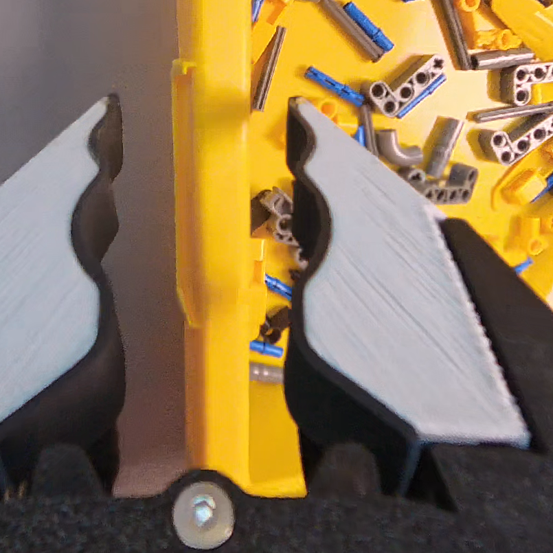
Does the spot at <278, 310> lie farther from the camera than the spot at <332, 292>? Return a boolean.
true
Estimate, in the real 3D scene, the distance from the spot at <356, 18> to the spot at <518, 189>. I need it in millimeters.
Looks like 98 mm.
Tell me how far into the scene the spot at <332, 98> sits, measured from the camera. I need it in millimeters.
202 mm.
